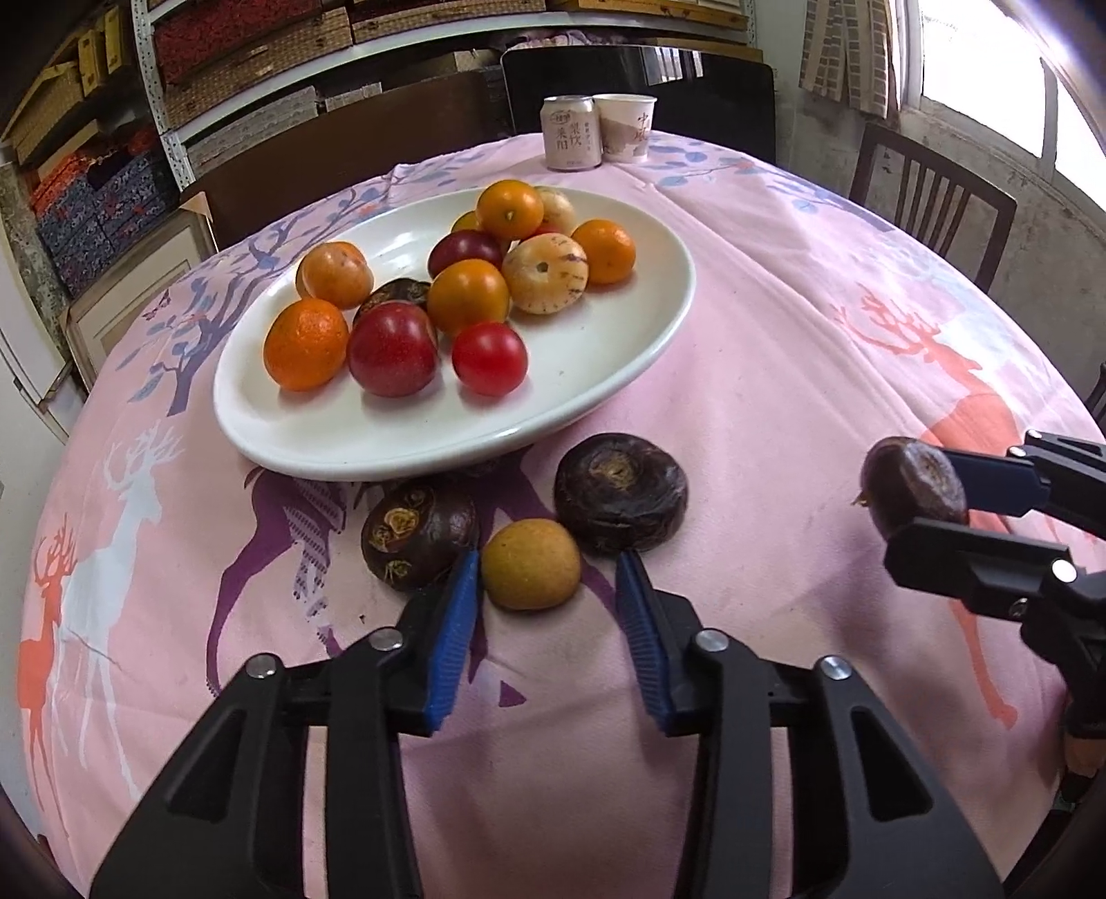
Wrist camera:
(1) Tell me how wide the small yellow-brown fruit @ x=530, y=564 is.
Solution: 2.8cm.
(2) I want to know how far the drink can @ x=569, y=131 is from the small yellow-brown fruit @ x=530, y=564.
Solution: 45.3cm.
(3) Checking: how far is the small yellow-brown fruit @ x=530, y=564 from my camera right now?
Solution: 11.3cm.
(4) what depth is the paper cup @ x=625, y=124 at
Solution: 36.2cm.
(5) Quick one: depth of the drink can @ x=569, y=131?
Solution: 36.1cm.
